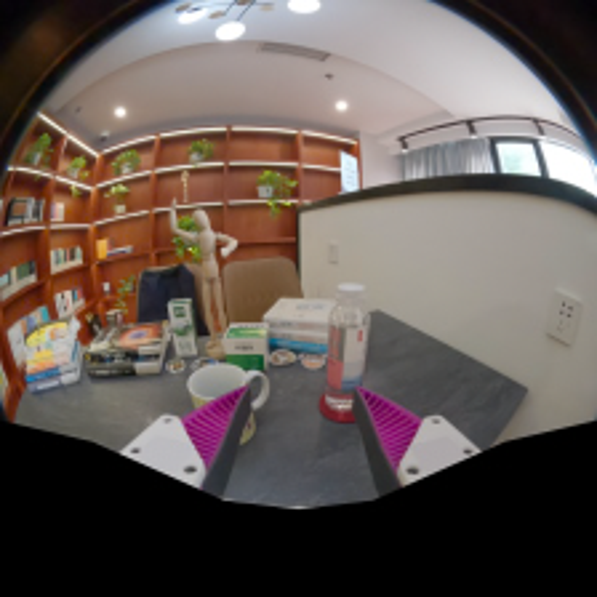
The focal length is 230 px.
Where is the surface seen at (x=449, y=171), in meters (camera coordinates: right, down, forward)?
(1.662, -1.397, 1.895)

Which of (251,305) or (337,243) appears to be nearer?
(337,243)

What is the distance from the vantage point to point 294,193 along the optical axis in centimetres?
243.8

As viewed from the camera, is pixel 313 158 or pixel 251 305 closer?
pixel 251 305

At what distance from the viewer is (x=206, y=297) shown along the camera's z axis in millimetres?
484

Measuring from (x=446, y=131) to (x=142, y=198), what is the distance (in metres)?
3.53

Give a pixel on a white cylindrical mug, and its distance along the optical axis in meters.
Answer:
(211, 379), 0.289 meters

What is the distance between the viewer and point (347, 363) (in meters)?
0.31

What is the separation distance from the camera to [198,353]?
514mm

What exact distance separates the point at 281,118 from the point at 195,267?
2.16m

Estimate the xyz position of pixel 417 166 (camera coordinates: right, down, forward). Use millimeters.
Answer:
(1488, -1661, 2332)

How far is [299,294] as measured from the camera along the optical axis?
1218 millimetres

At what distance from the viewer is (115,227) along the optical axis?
201.0 centimetres

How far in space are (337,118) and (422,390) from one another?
286.1 cm

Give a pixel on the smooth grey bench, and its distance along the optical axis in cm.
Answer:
(441, 361), 44.8 cm

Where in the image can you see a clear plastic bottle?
(342, 347)

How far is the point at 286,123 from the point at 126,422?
3017 mm

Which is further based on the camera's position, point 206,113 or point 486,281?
point 206,113

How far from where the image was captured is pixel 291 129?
2129mm

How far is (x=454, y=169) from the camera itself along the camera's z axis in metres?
1.82
